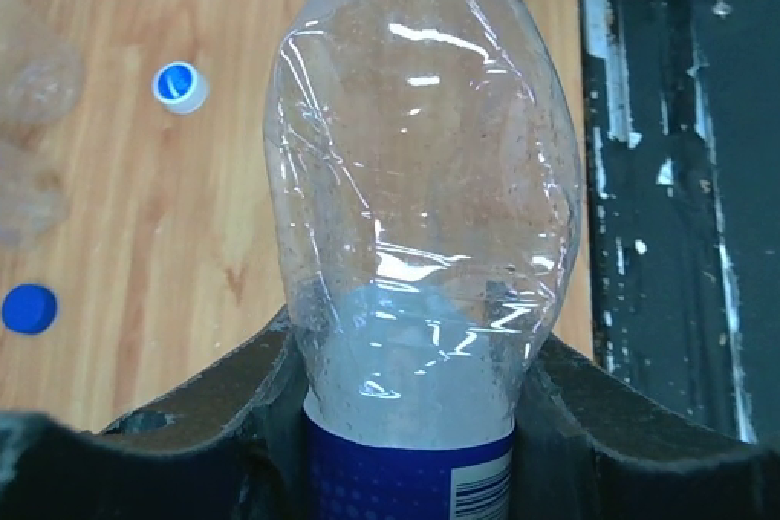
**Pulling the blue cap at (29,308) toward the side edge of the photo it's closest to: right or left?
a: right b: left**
b

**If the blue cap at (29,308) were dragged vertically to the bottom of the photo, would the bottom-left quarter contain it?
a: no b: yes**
b

